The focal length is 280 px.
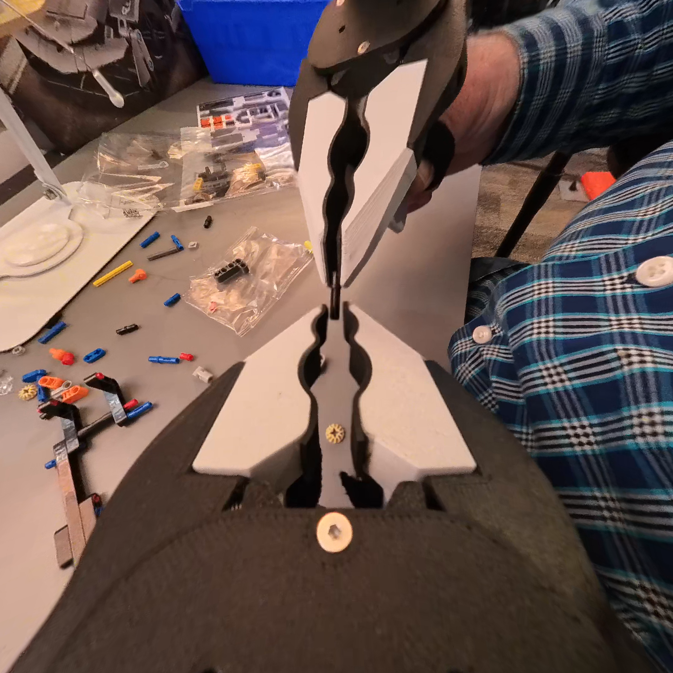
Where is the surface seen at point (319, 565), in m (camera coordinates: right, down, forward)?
(-0.003, 0.037, 0.045)

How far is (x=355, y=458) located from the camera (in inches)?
3.02

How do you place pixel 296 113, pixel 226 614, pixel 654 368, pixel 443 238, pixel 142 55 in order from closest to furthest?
1. pixel 226 614
2. pixel 654 368
3. pixel 296 113
4. pixel 443 238
5. pixel 142 55

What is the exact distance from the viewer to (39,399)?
0.217 meters

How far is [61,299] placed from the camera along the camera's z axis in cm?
27.0

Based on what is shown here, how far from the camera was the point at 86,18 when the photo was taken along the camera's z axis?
378mm

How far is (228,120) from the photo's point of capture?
1.449ft

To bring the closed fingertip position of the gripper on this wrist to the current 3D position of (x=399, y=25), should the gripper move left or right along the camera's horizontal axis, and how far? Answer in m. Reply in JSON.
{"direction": "right", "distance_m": 0.028}

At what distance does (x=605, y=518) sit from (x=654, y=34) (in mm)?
288

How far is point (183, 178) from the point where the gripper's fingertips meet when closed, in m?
0.341

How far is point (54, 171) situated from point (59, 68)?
130 mm

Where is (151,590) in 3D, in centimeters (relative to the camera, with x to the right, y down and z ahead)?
(-2.8, 3.8, 4.3)

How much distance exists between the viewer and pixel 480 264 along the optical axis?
1.078ft

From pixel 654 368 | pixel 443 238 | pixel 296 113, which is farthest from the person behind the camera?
pixel 443 238

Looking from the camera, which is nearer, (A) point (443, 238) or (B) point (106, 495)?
(B) point (106, 495)

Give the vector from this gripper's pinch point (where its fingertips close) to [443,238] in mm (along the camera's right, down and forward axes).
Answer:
(108, -83, 133)

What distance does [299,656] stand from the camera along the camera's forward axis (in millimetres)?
37

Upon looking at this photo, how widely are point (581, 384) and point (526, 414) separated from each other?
0.083 feet

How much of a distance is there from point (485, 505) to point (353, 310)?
0.084m

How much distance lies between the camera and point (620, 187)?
14.0cm

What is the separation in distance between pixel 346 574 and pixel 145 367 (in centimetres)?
24.5

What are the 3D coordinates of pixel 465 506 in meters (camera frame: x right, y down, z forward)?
(0.026, 0.034, 0.056)

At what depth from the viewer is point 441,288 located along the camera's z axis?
253 millimetres

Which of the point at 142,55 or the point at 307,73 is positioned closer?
the point at 307,73

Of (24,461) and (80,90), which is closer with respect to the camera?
(24,461)

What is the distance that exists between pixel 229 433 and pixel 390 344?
6.1 centimetres

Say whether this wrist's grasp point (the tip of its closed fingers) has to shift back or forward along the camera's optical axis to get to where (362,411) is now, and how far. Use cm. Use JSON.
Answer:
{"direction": "back", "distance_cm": 7.5}
